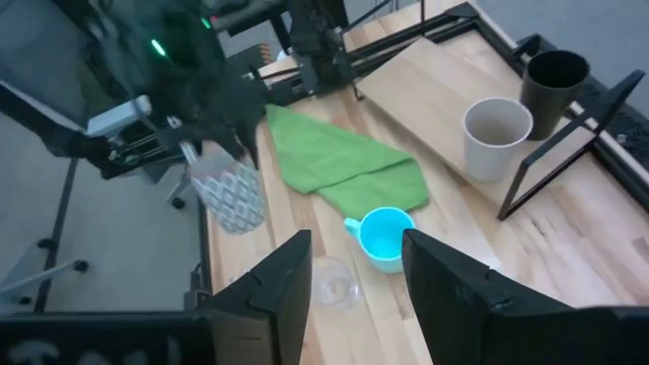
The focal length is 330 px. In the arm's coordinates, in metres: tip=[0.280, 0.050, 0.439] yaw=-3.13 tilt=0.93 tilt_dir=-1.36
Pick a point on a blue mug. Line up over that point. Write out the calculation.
Blue mug: pixel (377, 232)
Spot straight below the gripper: (409, 350)
Error right in the picture ≈ -0.030 m
Error up in the picture ≈ 0.171 m
Picture right, in the arm's axes = (cos(yaw), sin(yaw)) = (cos(-3.13), sin(-3.13)) = (-1.000, -0.012)
Picture up, in the arm's axes = (-sin(yaw), cos(yaw)) = (0.012, -1.000)
Move = error right * picture right + error up * picture up = -0.030 * (-1.000, -0.012) + 0.171 * (0.012, -1.000) = (0.032, -0.171) m
Goal = tip + move = (0.280, 0.050) + (0.032, -0.171) = (0.312, -0.121) m
Distance to move = sqrt(0.032^2 + (-0.171)^2) = 0.174 m
Lined up already (within 0.02 m)? 0.174 >= 0.02, so no
